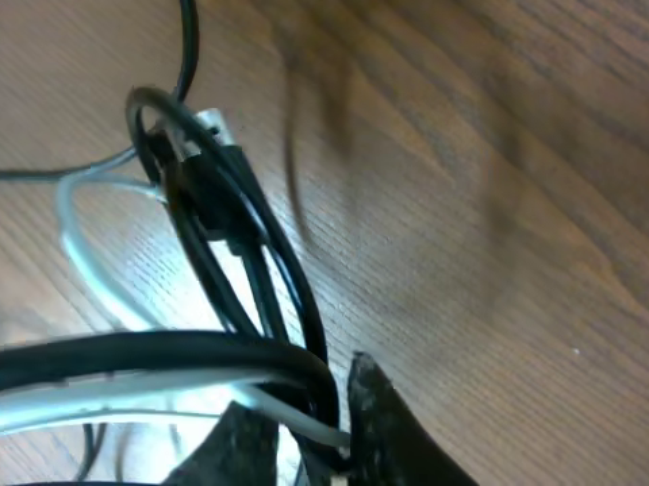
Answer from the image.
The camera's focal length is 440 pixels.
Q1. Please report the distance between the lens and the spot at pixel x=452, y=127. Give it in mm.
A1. 190 mm

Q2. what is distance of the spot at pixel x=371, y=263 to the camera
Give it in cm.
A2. 20.3 cm

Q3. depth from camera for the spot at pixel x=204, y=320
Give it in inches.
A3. 8.8 in

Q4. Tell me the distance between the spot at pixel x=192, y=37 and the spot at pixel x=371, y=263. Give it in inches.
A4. 5.4 in

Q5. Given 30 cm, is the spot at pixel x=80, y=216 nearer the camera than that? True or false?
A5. true

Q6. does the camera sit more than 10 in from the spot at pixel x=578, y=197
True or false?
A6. false

